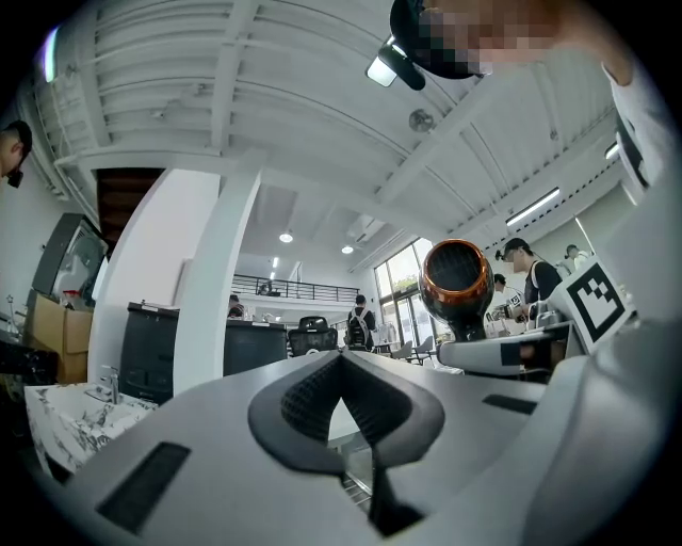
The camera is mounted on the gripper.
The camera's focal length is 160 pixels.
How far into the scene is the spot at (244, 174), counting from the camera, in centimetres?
112.6 centimetres.
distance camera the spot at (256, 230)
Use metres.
6.725 metres.
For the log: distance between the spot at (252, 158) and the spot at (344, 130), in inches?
36.9 inches.
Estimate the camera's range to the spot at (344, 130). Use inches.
51.0 inches.
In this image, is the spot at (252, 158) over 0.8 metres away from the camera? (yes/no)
Yes.
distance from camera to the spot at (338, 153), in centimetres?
151.4 centimetres.
